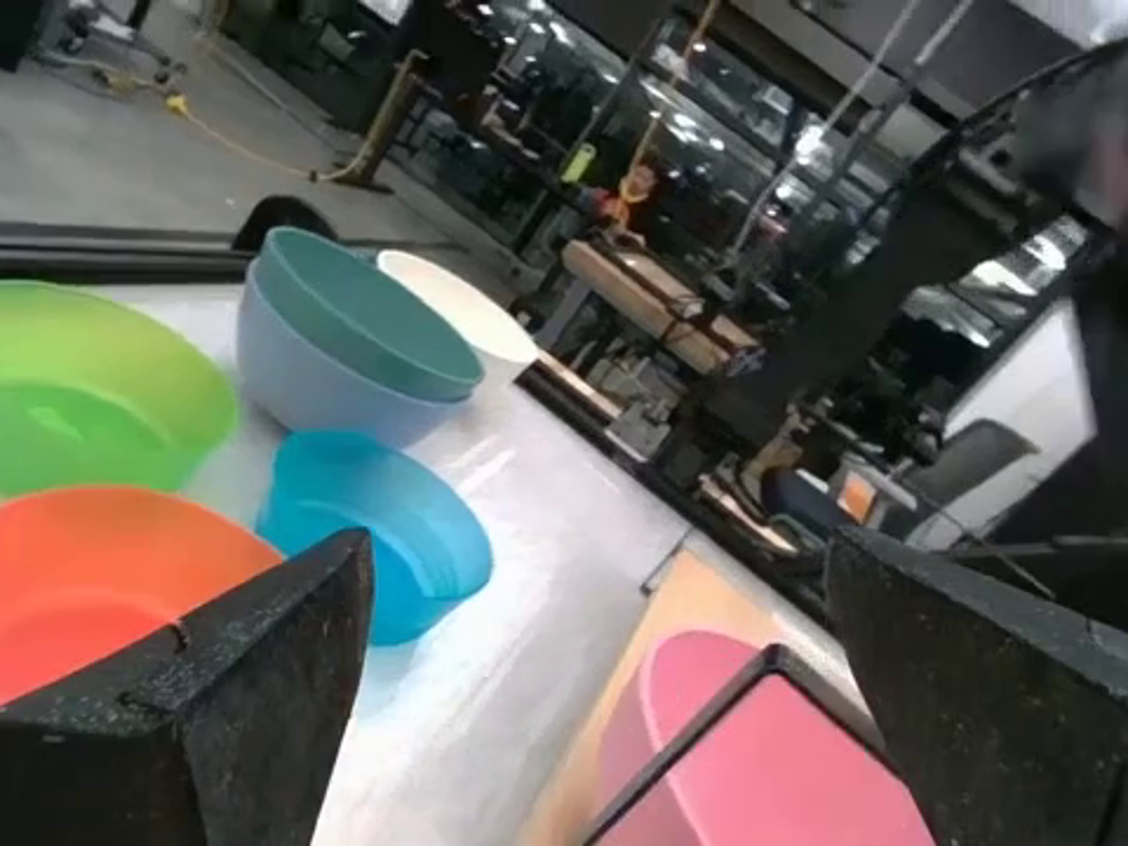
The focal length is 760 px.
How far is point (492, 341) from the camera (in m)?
0.690
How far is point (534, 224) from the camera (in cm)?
378.2
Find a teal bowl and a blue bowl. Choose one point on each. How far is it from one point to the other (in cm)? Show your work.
Teal bowl: pixel (398, 360), depth ≈ 38.9 cm
Blue bowl: pixel (346, 482), depth ≈ 39.8 cm
Difference across the image ≈ 6.9 cm
Depth difference = 39.8 − 38.9 = 0.9 cm
Distance = √(difference across the image² + depth difference²) = √(6.9² + 0.9²) = 7.0 cm
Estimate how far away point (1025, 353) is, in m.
3.057
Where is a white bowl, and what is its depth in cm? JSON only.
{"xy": [482, 320], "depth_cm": 70.6}
